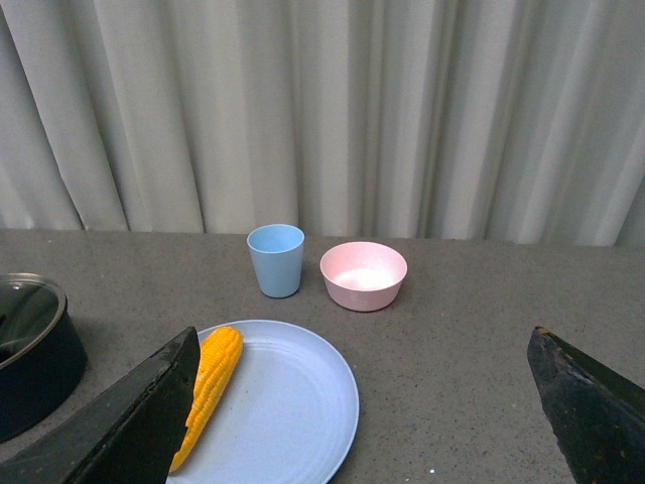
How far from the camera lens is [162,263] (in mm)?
652

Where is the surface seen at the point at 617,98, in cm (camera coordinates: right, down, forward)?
(43.8, -22.1, 59.2)

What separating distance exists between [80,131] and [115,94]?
0.282 ft

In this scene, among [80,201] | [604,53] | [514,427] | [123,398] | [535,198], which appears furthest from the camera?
[80,201]

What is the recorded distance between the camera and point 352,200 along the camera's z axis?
696 millimetres

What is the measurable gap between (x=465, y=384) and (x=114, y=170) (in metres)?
0.653

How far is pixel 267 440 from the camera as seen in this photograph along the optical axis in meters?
0.374

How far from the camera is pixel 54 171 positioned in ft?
2.289

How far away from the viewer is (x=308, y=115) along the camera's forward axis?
0.639 m

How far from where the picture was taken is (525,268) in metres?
0.629

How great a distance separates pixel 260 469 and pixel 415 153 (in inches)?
19.61

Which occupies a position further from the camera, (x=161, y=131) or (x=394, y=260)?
(x=161, y=131)

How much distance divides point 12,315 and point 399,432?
460 millimetres

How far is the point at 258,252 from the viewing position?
525 mm

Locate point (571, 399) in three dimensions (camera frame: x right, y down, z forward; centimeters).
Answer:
(5.2, 3.2, 8.4)

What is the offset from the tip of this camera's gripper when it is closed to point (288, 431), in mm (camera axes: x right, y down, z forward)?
(-41, 154, 282)

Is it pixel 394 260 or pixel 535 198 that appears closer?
pixel 394 260

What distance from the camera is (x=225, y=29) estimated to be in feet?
1.824

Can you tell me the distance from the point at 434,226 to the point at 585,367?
67.3cm

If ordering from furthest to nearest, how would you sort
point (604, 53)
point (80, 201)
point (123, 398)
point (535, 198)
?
point (80, 201) → point (535, 198) → point (604, 53) → point (123, 398)

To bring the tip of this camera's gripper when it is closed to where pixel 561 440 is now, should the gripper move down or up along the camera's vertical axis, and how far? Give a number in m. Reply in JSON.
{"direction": "down", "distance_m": 0.020}

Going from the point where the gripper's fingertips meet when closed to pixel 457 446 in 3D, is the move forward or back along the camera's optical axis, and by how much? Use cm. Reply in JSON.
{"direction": "forward", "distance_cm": 27.0}

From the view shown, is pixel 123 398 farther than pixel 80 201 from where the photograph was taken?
No

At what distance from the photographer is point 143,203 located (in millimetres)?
705

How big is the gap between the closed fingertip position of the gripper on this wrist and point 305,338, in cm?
37.3

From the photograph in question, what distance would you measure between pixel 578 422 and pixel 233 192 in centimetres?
65.9

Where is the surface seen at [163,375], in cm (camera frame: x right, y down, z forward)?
(-3.2, 2.6, 8.0)
